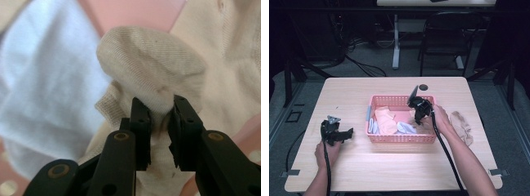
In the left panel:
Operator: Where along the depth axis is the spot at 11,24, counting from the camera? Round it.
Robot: 4 in
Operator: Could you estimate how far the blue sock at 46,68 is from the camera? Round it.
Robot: 4 in
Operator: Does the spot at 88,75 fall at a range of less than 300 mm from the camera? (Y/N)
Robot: Y
